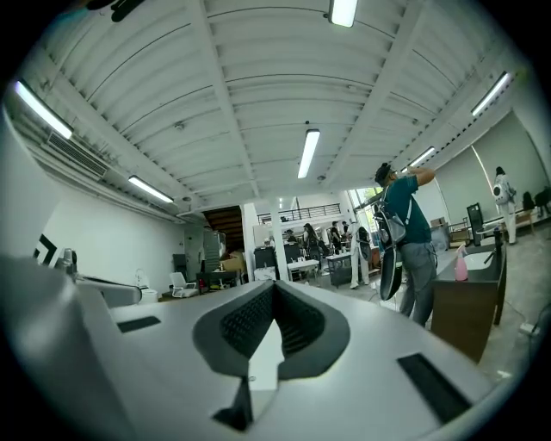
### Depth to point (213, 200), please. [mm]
That's 3481 millimeters.

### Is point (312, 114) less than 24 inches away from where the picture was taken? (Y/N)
N.

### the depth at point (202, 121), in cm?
That's 133.0 centimeters.

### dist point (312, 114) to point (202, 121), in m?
It comes to 1.504 meters.

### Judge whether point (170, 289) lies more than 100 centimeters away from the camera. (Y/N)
Y.

